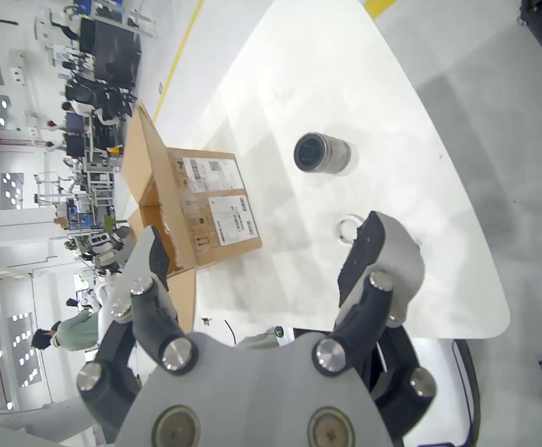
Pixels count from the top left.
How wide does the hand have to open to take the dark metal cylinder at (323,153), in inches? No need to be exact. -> It measures about 2 inches.
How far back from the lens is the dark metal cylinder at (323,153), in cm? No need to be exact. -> 25 centimeters from the camera.
